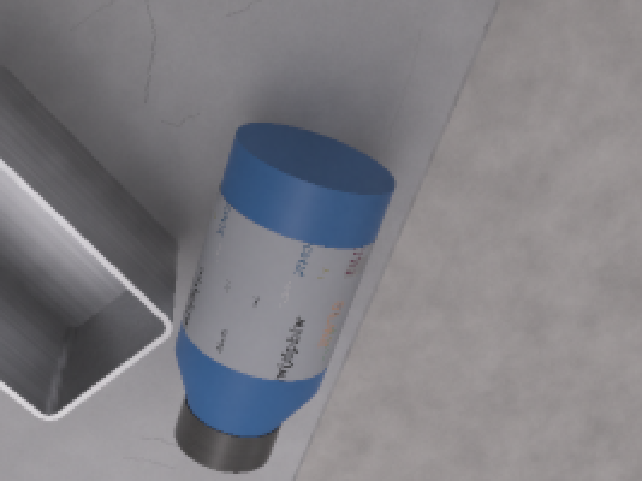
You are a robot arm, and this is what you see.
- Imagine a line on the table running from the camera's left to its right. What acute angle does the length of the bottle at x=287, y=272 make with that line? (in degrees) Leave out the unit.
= 72
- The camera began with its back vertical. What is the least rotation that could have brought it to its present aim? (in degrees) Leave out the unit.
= 64
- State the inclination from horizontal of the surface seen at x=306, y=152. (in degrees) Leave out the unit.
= 90
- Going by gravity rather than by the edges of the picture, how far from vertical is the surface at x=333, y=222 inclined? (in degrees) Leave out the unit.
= 78
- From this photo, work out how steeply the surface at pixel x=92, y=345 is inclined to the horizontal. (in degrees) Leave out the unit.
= 90
